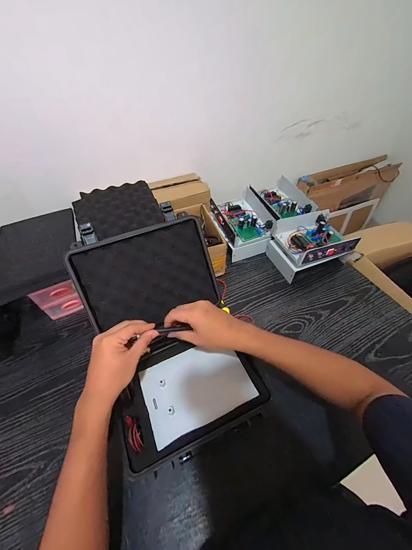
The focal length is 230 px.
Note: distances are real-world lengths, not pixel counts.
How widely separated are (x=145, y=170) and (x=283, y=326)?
1.115 m

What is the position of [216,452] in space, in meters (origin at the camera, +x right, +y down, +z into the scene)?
(0.021, 0.342, 0.441)

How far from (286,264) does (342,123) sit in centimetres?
120.6

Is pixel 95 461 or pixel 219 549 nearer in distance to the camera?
pixel 95 461

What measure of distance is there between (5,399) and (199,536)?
50.6cm

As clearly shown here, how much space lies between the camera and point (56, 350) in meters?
0.610

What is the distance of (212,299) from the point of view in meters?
0.528

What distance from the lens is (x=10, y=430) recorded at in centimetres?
48.6

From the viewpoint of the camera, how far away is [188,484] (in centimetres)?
42.0

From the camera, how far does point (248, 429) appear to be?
44.7cm

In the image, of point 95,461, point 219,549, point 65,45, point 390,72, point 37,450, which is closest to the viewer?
point 95,461

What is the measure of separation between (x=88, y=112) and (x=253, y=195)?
895 millimetres

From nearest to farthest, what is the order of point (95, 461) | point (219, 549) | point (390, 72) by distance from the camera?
point (95, 461)
point (219, 549)
point (390, 72)

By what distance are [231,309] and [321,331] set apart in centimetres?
24.5

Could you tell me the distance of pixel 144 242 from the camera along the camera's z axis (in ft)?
1.603

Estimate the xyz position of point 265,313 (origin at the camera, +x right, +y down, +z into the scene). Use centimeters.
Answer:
(16.5, 10.7, 63.9)

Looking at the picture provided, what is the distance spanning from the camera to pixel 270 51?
1.237 metres

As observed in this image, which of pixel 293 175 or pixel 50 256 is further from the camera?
pixel 293 175

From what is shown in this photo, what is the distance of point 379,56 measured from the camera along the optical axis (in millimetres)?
1076

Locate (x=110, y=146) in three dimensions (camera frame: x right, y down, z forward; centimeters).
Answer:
(-48.9, -66.0, 117.5)

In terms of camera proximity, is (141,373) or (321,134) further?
(321,134)

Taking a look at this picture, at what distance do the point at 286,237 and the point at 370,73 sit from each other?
1150mm

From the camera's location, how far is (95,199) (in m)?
0.677
